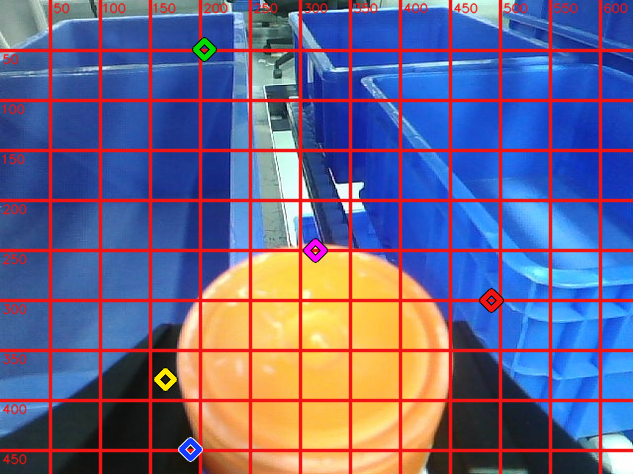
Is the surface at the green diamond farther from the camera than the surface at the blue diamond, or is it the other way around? The surface at the green diamond
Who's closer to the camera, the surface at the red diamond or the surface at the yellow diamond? The surface at the yellow diamond
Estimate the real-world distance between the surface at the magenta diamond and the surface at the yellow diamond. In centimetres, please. 3.9 centimetres
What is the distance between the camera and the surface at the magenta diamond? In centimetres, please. 10.2 centimetres
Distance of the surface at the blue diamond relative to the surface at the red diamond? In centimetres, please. 26.5 centimetres
